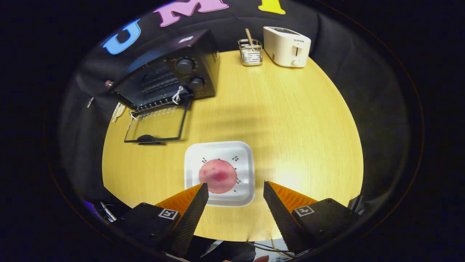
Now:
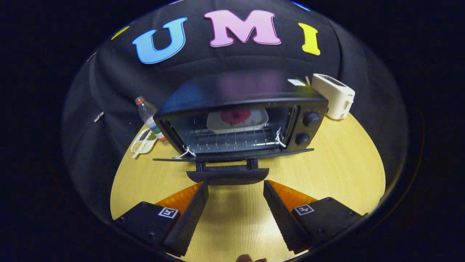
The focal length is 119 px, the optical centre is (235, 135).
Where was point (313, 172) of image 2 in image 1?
[214, 127]
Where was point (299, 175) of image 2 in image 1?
[198, 128]
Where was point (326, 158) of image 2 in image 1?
[238, 114]
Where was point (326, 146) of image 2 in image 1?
[247, 100]
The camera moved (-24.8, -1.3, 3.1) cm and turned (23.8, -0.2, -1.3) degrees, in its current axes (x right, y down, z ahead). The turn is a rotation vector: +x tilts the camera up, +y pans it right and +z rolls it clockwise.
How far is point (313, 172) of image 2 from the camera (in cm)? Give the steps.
In image 1: (214, 127)
Lens distortion: too large to triangulate
Estimated depth: about 24.2 cm
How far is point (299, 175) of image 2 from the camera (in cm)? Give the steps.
In image 1: (198, 128)
Lens distortion: too large to triangulate
Estimated depth: about 24.6 cm
